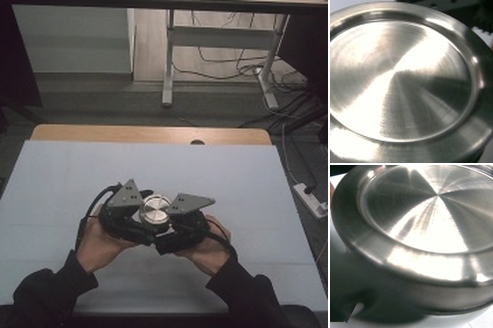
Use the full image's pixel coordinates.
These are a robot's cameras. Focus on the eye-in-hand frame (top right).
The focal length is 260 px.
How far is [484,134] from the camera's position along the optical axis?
0.250ft

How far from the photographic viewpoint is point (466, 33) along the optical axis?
0.305 ft

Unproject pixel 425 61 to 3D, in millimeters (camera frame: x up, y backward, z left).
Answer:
(7, -86, -4)

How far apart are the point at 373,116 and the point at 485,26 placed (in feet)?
0.249

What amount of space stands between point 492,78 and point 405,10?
0.039 metres

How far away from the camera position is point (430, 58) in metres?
0.087

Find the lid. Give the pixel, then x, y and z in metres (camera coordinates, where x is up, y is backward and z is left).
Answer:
(392, 90), at (-0.003, -0.079, 0.006)

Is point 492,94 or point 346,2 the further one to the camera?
point 346,2

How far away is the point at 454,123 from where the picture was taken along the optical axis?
76 mm

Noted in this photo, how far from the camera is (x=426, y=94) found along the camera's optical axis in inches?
3.15

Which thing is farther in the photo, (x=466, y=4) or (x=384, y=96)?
(x=466, y=4)

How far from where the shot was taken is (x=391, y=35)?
0.090 m

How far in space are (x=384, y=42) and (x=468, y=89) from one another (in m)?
0.032

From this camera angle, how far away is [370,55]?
0.280 feet

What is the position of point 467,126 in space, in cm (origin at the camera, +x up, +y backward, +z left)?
(-1.3, -7.6, -1.6)

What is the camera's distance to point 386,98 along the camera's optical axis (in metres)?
0.078

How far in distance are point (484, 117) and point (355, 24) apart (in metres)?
0.054
